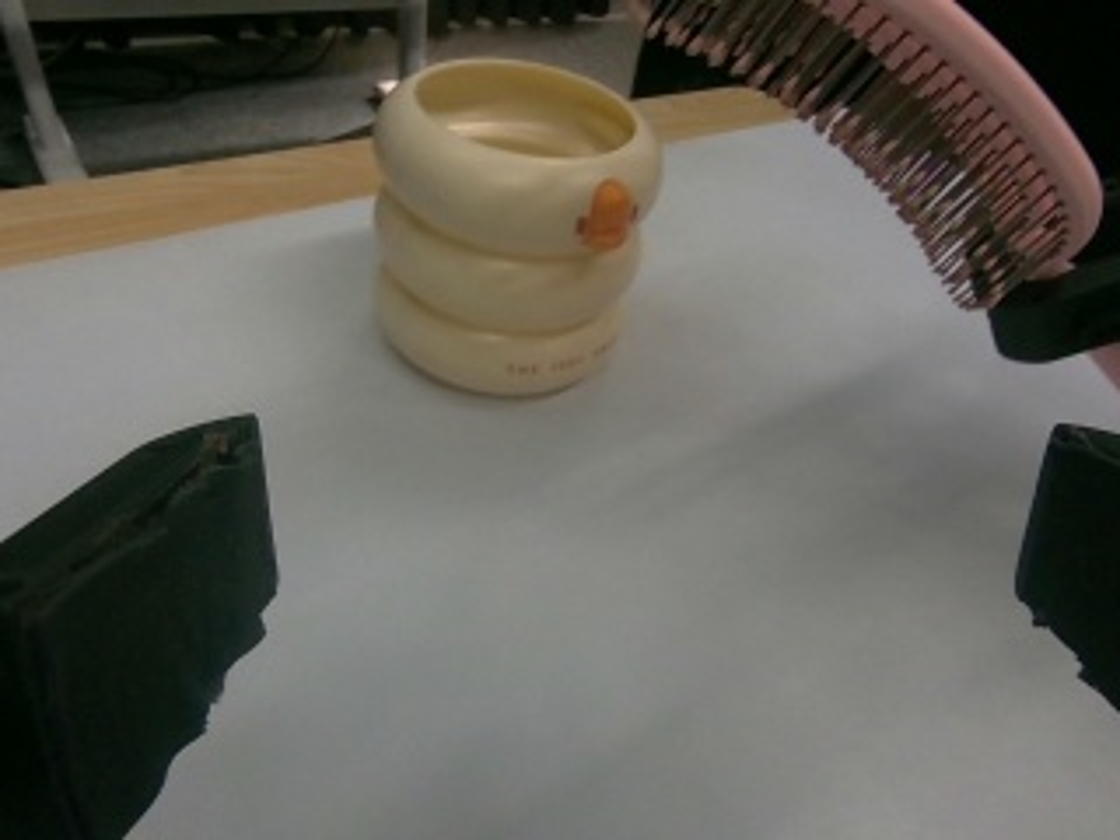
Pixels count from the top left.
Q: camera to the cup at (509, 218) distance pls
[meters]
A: Approx. 0.240 m.
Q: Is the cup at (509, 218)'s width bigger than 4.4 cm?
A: Yes.
